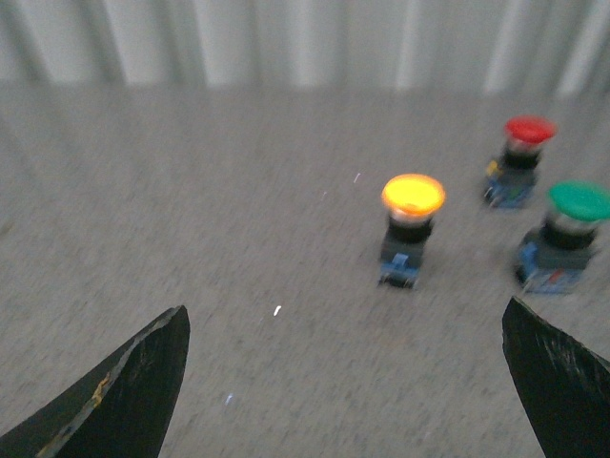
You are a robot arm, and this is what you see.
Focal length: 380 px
To help someone find the red-capped button at pixel x=530, y=129, should I tell them to look left of the yellow cap at pixel x=414, y=195 in the image? Answer: No
If the yellow cap at pixel x=414, y=195 were mistakenly moved to exactly where the red-capped button at pixel x=530, y=129 is, would it shift to the right or left? Answer: Right
